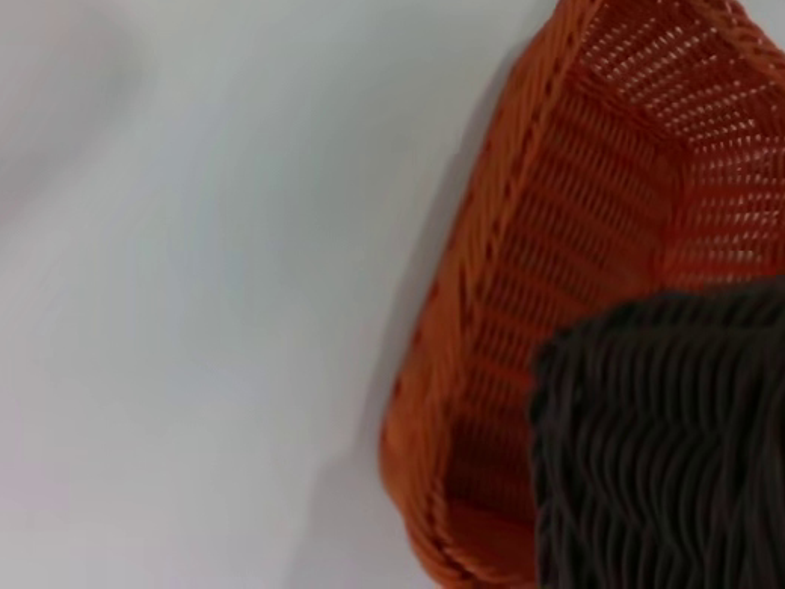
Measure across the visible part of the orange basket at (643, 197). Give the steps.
Physical size: about 28.9 cm
Opposite edges: (382, 479), (766, 36)
Size in pixels = sqrt((766 - 382)^2 + (479 - 36)^2) = 586 px
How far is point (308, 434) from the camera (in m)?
0.39
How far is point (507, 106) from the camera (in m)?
0.41
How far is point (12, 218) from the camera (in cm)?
33.1
